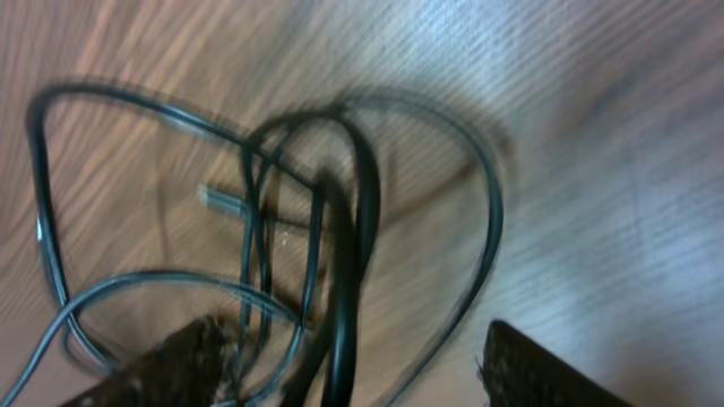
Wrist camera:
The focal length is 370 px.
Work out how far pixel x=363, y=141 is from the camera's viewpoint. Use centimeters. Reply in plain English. Pixel x=363, y=141 appears at a camera distance of 14.8 centimetres.
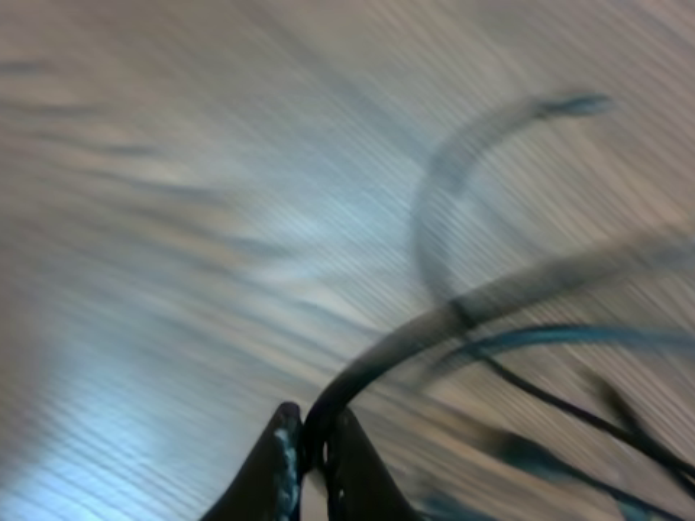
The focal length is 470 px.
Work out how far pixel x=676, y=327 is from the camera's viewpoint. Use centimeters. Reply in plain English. Pixel x=676, y=327 appears at a camera distance of 29.3 centimetres.
